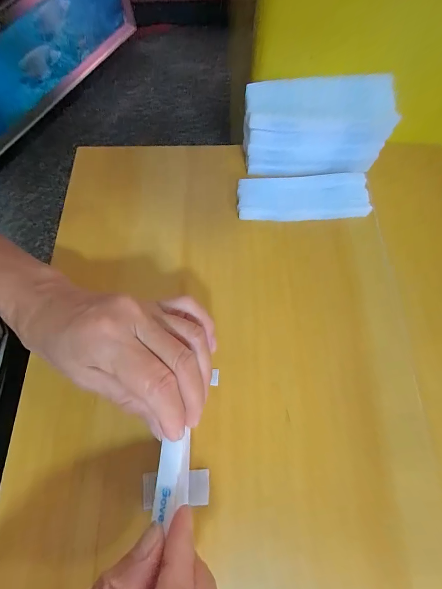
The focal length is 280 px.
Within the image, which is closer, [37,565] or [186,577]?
[186,577]

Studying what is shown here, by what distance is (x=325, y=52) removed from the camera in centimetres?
28.2

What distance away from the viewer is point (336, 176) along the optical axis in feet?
0.897

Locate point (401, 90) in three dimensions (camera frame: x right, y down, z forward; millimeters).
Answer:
(209, -236, 329)

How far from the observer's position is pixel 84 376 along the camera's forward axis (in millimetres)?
168

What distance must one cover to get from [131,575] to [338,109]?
32.6 cm

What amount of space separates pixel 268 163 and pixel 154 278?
157 mm

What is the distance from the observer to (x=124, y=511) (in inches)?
7.59

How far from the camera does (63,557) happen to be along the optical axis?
7.19 inches

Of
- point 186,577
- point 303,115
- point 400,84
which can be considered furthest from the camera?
point 400,84

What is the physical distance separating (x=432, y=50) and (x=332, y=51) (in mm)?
106

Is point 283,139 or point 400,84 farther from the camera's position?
point 400,84

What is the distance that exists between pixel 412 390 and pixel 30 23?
1.298 metres

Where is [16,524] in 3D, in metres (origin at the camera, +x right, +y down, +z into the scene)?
(-0.139, 0.156, 0.193)

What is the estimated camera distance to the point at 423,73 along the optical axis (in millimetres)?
312

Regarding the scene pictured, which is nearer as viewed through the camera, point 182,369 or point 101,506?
point 182,369

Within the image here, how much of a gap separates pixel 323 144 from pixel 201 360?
218mm

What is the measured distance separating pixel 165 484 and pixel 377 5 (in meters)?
0.402

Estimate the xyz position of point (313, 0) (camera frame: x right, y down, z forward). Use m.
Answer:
(0.073, -0.232, 0.224)

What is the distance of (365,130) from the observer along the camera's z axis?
0.804 feet

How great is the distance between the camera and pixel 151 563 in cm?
13.6

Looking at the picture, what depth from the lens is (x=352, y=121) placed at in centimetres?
23.8

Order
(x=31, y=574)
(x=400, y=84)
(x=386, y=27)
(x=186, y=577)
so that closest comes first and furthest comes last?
(x=186, y=577)
(x=31, y=574)
(x=386, y=27)
(x=400, y=84)
